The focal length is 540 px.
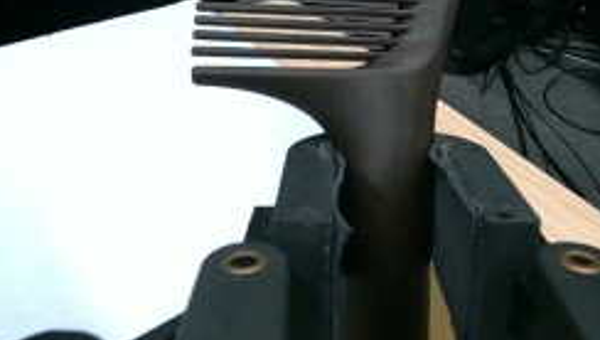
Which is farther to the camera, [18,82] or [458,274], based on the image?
[18,82]

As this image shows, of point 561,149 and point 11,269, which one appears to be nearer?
point 11,269

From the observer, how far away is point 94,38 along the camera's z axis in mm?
397

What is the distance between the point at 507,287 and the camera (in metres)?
0.076

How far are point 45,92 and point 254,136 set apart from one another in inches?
5.43

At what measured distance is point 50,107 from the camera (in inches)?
13.36

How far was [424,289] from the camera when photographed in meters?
0.102

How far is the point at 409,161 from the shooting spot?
9.6 cm

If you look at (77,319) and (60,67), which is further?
(60,67)

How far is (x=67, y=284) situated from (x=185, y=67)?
17.9cm

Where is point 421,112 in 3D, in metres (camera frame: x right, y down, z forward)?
(0.022, -0.011, 0.095)

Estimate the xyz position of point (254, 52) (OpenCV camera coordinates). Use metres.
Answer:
(-0.008, -0.021, 0.097)

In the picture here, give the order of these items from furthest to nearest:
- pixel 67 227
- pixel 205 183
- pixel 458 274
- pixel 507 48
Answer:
pixel 507 48 > pixel 205 183 > pixel 67 227 > pixel 458 274

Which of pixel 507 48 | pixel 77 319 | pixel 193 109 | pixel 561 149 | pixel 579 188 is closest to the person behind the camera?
pixel 77 319

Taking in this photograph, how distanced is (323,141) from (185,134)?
24.1 centimetres

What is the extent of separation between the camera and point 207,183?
302 mm

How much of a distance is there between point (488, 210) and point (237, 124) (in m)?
0.273

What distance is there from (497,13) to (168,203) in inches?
60.03

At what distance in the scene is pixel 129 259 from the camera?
264 mm

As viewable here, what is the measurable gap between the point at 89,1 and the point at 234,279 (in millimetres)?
490

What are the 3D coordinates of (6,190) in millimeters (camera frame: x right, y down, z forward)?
(-153, 11, 290)

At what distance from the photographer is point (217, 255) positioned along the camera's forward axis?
0.074m

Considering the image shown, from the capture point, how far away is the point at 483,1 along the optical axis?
1485 mm
